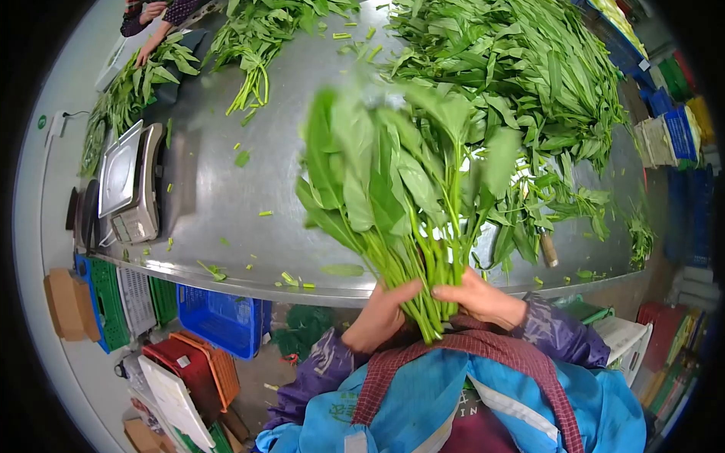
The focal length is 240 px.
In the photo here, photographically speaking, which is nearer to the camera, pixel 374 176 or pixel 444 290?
pixel 374 176

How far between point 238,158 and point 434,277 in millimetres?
460

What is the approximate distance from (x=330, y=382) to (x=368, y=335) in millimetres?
82

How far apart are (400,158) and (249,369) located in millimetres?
1626

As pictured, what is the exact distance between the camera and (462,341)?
9.57 inches

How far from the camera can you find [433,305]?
26.8 centimetres

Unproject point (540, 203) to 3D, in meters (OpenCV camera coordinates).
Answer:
(0.373, -0.051, 0.390)

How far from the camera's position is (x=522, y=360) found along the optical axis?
0.589 feet

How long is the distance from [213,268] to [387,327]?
42.5cm

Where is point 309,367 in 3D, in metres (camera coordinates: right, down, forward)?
(-0.072, 0.188, 0.270)

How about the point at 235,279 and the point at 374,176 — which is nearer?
the point at 374,176

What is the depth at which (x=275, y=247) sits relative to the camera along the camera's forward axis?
17.92 inches

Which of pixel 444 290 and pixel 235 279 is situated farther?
pixel 235 279

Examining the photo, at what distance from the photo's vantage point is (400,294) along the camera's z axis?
0.877 ft

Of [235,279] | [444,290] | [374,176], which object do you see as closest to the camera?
[374,176]

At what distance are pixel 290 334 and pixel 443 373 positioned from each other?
1.223 meters

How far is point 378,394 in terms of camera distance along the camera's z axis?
0.191 meters

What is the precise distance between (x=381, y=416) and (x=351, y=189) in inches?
8.46

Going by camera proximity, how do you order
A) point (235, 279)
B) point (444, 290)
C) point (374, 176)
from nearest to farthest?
point (374, 176), point (444, 290), point (235, 279)

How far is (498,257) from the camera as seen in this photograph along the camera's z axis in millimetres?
393

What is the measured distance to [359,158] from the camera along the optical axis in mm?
194

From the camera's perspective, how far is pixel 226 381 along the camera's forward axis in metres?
1.089

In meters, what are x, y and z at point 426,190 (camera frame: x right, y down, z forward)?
(0.068, -0.039, 0.245)
